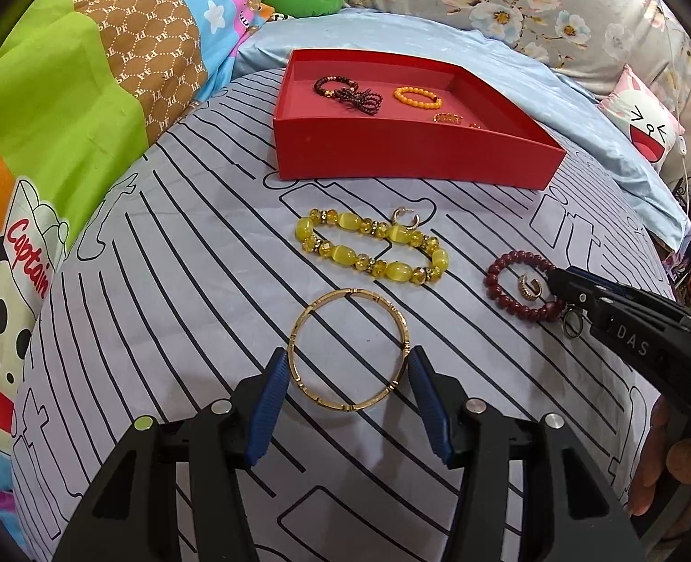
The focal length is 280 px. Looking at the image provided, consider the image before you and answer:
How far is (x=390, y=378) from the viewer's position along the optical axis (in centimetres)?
12.4

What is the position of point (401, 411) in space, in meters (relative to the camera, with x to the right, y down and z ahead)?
(0.025, 0.059, 0.116)

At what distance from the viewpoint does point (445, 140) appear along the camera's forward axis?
0.539ft

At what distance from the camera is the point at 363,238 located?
0.542 feet

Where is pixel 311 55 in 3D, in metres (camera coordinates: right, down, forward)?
(-0.045, -0.292, 0.275)

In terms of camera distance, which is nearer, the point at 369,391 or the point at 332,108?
the point at 369,391

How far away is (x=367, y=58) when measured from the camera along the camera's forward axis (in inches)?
11.25

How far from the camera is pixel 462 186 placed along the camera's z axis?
198 mm

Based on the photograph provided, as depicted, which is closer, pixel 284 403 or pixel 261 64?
pixel 284 403

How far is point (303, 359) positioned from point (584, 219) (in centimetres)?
29.3

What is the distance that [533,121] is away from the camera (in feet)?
0.65

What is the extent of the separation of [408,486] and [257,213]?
173 millimetres

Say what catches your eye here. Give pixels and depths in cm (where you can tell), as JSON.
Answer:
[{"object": "striped bedspread", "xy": [187, 280], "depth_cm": 14.1}, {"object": "orange bead bracelet", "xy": [417, 97]}, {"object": "gold hoop earring", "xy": [405, 218]}]

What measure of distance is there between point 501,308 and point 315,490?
13.8 cm

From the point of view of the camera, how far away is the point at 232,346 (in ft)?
0.41

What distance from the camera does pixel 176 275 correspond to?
0.14m

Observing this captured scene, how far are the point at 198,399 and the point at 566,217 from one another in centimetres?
31.3
